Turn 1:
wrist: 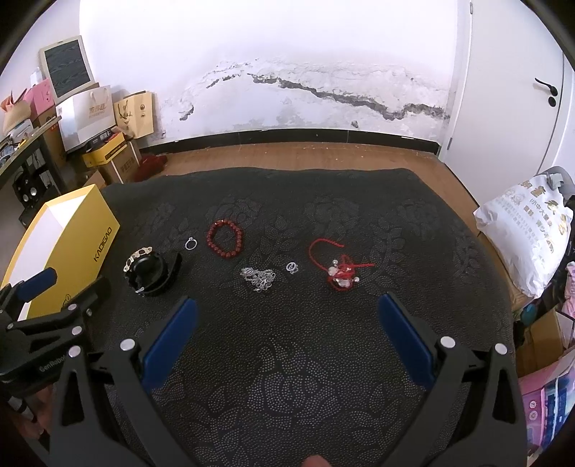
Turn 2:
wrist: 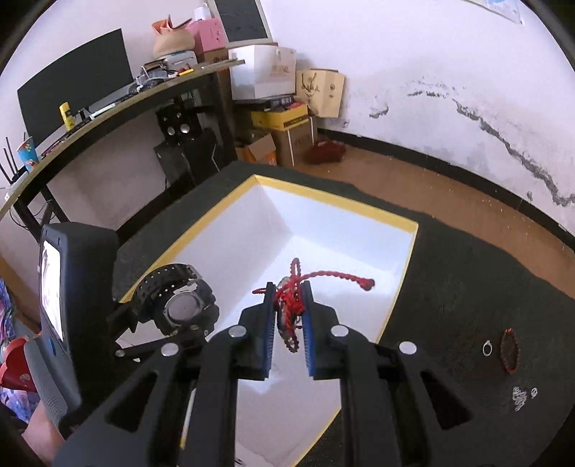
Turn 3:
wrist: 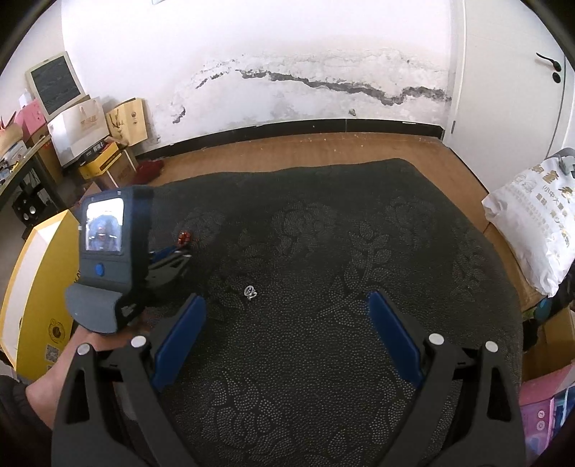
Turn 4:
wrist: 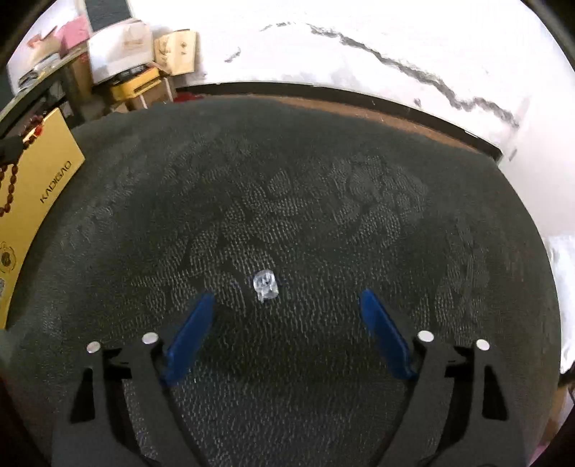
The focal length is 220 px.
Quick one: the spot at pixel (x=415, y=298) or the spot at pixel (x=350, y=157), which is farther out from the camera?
Farther: the spot at pixel (x=350, y=157)

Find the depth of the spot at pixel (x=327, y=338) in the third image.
0.197 metres.

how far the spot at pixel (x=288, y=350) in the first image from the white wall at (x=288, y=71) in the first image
My estimate is 1.487 metres.

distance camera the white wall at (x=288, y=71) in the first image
It's 1.128 metres away.

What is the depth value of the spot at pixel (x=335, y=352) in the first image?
I'd say 0.205 metres.

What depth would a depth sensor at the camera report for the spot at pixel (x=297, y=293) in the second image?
Around 0.112 metres.

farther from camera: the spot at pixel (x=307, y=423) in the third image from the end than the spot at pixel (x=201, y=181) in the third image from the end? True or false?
False.

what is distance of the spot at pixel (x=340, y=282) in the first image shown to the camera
It's about 0.249 metres away.

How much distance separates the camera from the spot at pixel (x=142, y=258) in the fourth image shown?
Close to 0.126 metres.

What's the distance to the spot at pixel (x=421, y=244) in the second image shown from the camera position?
0.322 metres or so.

